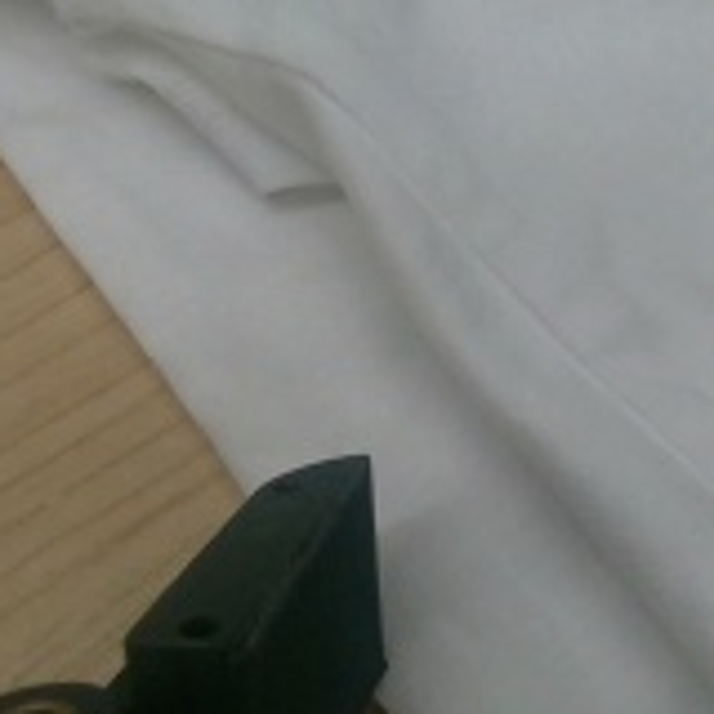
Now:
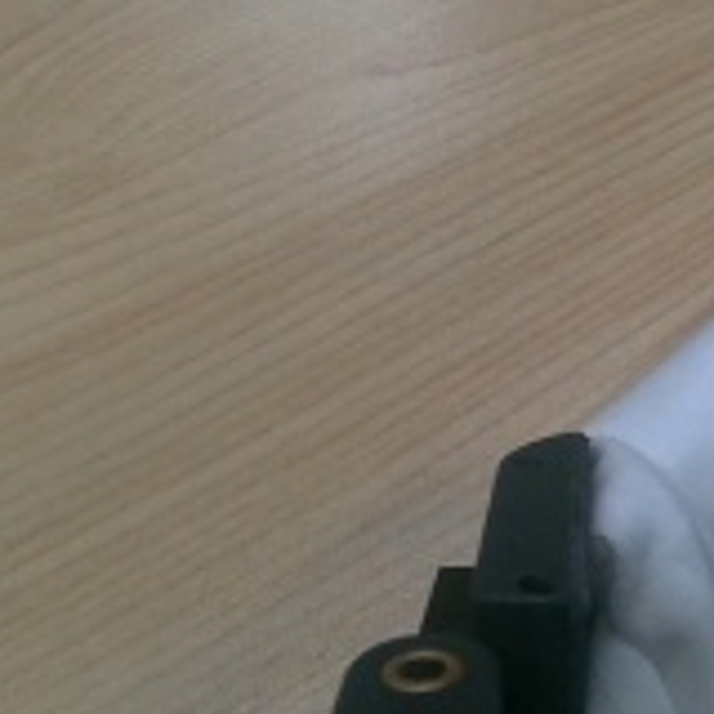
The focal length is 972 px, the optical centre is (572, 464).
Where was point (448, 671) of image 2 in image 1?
on the gripper
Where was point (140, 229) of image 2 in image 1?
out of view
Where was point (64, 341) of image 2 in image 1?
out of view
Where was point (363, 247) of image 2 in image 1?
out of view
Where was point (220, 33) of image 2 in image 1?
out of view
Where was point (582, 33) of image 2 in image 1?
out of view
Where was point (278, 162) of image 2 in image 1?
out of view
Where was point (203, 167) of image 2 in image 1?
out of view
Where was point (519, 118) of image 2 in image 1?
out of view
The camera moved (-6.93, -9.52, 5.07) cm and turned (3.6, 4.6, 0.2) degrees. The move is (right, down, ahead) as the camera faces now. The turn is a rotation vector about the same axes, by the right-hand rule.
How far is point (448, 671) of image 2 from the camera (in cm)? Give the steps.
Same point in image 1: it moves with the camera, so can't triangulate
Depth by eye ≈ 7.1 cm
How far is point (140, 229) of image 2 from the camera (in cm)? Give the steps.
Same point in image 1: out of view, so can't triangulate
Depth by eye ≈ 13.6 cm
